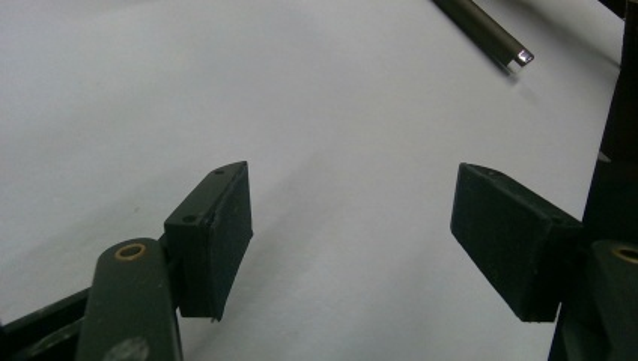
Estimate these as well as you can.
Input: How far off is point (465, 239) from whoever took this picture in cm?
Output: It's 9.8 cm away.
Input: Between point (373, 273) and point (425, 35), what's closest to the camera?
Output: Point (373, 273), it seems.
Input: Using depth, how far is point (137, 72) from point (98, 59) in cm?
Output: 1.8 cm or so.
Input: Depth to point (137, 72), please. Use cm.
Output: Roughly 16.1 cm.
Input: Depth reading at point (471, 118) in cm?
Output: It's 23.3 cm away.
Input: what is the distance from camera to point (98, 59) minus the distance to point (211, 330)
Use cm.
Output: Depth difference is 3.7 cm.
